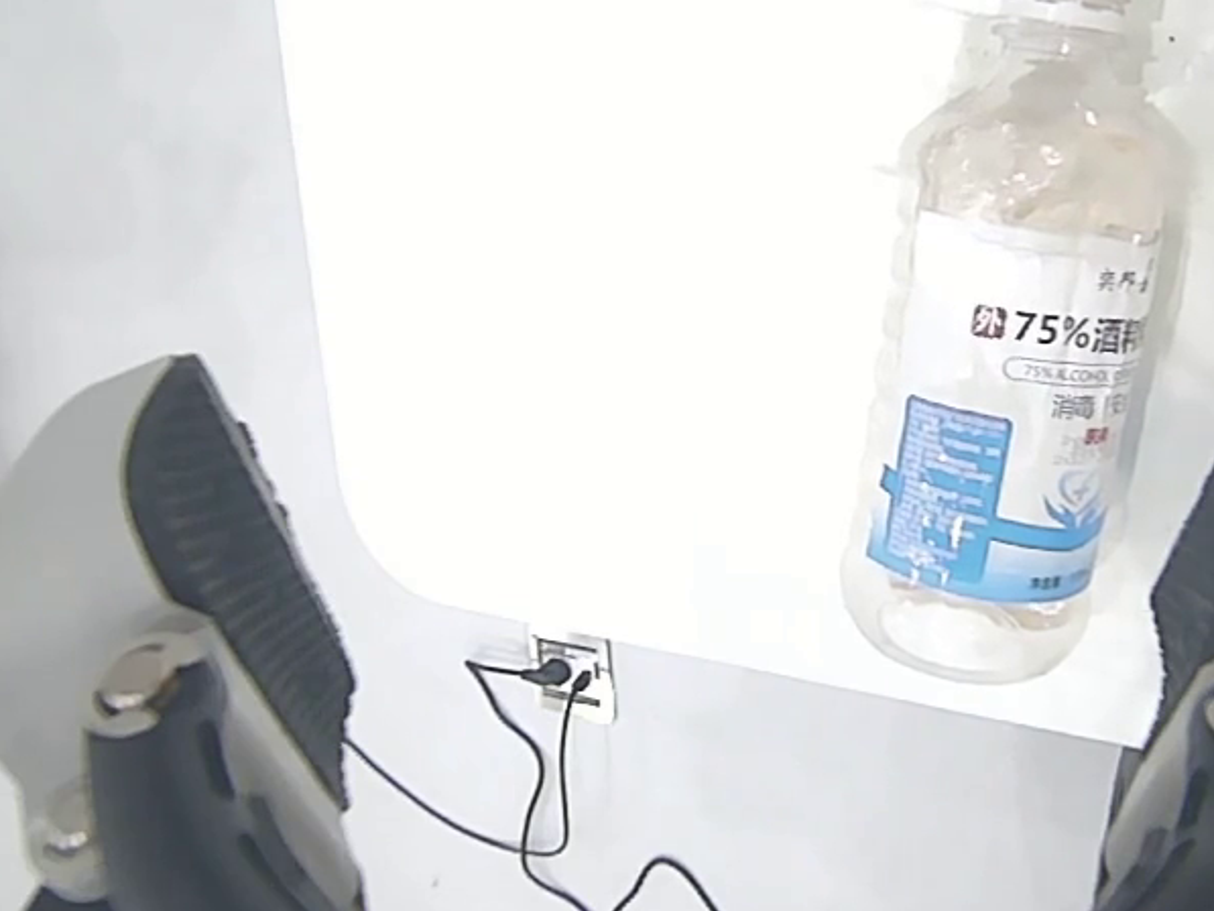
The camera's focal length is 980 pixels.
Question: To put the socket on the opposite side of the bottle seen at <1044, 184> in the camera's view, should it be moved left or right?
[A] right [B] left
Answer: [A] right

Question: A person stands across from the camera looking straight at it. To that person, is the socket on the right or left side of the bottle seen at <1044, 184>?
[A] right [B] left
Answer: [A] right

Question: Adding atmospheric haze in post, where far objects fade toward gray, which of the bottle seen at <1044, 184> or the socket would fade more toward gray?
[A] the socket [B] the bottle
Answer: [A] the socket

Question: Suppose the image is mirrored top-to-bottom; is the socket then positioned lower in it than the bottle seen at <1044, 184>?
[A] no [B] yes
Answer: [A] no

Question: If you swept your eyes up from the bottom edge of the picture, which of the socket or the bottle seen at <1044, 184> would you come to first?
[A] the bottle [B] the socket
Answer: [B] the socket

